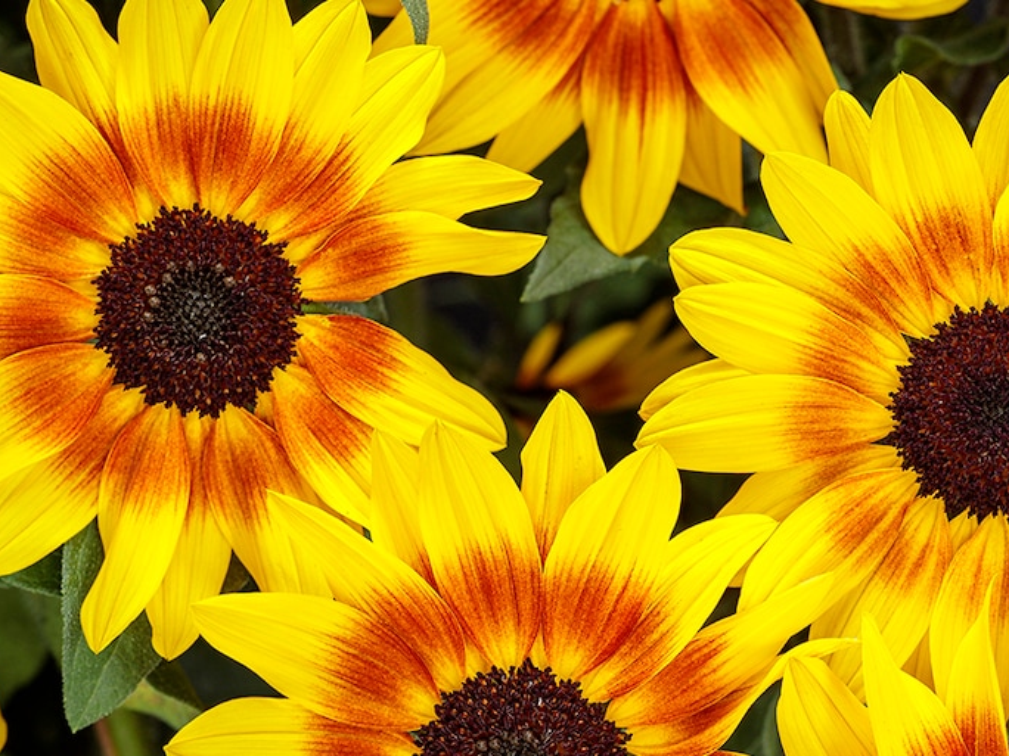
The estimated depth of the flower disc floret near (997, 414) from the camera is 589 millimetres.
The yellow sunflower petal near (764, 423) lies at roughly 574 millimetres from the camera.
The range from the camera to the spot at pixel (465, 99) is 602 millimetres.
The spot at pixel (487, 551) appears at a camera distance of 573 millimetres.
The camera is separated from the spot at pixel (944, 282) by 587 millimetres.
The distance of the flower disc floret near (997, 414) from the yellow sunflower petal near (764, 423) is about 50 millimetres.
